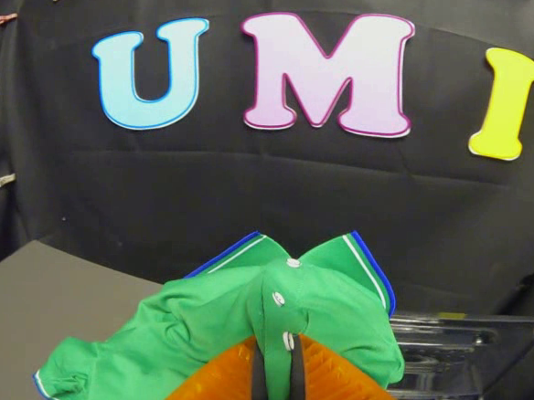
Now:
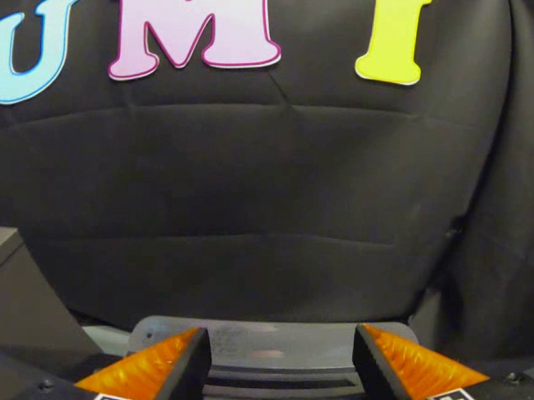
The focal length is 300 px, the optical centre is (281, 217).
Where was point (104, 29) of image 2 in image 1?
[236, 70]
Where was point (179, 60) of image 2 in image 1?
[316, 120]
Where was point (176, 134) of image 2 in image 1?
[306, 187]
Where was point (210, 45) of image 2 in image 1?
[347, 109]
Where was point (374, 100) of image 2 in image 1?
[479, 172]
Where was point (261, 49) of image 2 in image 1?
[394, 121]
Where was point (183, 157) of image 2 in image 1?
[310, 207]
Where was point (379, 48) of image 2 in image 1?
[491, 125]
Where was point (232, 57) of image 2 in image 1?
[366, 125]
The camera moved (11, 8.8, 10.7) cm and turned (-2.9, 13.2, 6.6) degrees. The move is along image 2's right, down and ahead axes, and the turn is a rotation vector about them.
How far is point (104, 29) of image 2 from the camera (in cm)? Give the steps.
Same point in image 1: (236, 70)
Lens distortion: too large to triangulate
Depth by eye ≈ 43.5 cm
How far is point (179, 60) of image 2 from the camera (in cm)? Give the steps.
Same point in image 1: (316, 120)
Lens distortion: too large to triangulate
Depth by eye ≈ 50.1 cm
